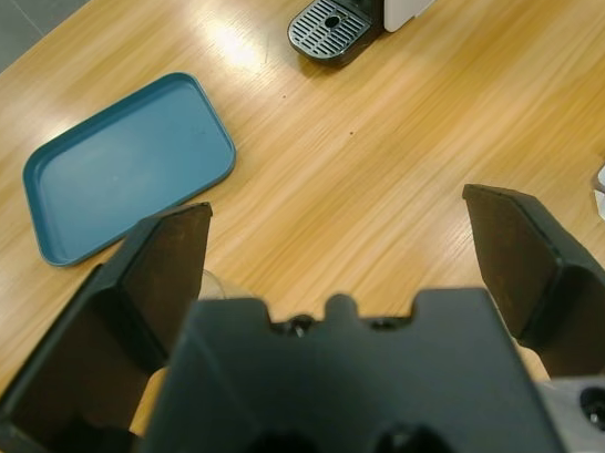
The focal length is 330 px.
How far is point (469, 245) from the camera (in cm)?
31.5
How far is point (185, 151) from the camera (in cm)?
38.7
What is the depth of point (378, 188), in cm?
34.4
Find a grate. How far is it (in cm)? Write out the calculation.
Location: (325, 28)
Opposite edges: (303, 51), (345, 9)
Span in pixels = sqrt((345 - 303)^2 + (51 - 9)^2) = 59 px
Real span ≈ 7.1 cm
Distance from the camera = focal length * real span / span in pixels = 330 * 7.1 / 59 = 39.7 cm
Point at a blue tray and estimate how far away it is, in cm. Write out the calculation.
Location: (157, 146)
Opposite edges: (32, 219), (215, 114)
Span in pixels = sqrt((215 - 32)^2 + (219 - 114)^2) = 211 px
Real span ≈ 24.3 cm
Distance from the camera = focal length * real span / span in pixels = 330 * 24.3 / 211 = 38.0 cm
